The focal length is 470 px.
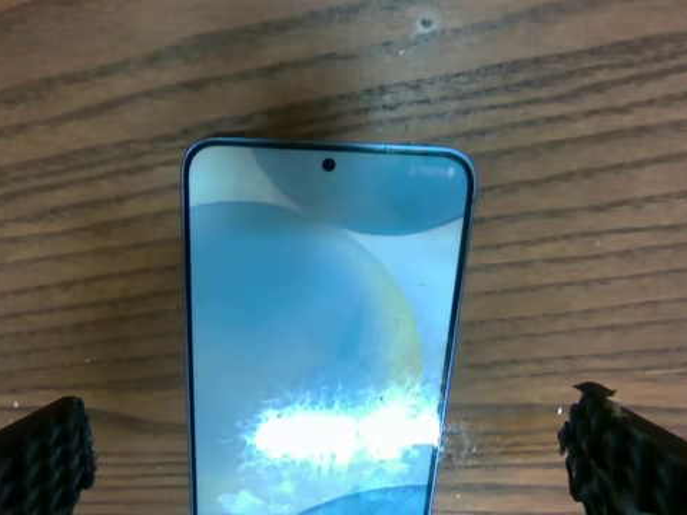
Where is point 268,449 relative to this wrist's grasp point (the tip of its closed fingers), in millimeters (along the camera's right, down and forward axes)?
(-16, 24, 44)

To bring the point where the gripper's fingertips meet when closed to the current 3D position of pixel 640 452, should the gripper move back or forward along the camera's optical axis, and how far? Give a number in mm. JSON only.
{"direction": "back", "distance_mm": 17}

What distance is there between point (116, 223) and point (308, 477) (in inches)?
3.73

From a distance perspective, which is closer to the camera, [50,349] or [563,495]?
[50,349]

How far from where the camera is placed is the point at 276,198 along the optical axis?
120 mm

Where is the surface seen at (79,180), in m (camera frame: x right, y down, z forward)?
(-0.073, -0.021, 0.123)

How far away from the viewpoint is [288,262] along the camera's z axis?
0.12 metres

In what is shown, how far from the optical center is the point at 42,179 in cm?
12.3

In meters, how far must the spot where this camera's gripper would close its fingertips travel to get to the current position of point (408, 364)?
0.05

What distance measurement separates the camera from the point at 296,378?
5.26 inches

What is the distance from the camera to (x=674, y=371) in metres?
0.15

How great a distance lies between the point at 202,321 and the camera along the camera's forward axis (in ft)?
0.42

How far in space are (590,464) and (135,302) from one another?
0.12m

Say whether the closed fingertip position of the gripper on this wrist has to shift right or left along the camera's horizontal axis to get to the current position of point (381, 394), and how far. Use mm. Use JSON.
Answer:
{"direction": "right", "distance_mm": 18}

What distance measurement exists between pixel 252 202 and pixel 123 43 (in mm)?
52

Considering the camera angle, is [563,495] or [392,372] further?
[563,495]

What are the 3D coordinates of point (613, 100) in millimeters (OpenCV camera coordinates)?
(71, -41, 126)

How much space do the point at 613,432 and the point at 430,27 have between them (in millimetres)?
99

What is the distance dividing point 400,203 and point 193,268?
57 millimetres

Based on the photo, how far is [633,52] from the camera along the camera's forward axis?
0.12 metres

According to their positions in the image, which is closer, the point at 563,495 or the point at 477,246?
the point at 477,246

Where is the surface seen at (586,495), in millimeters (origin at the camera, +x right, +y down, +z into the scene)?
(46, 45, 91)

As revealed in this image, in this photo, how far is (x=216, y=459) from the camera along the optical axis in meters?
0.14

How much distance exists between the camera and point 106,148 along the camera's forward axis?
122 mm
